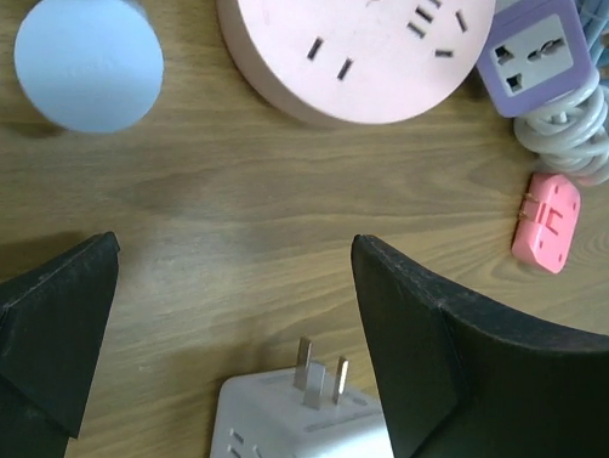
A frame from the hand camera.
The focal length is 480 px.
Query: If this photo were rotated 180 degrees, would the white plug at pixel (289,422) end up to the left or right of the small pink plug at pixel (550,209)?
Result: right
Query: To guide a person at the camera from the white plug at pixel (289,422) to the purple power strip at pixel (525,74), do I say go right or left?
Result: right
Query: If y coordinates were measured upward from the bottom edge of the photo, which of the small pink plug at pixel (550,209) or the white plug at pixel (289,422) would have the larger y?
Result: the small pink plug
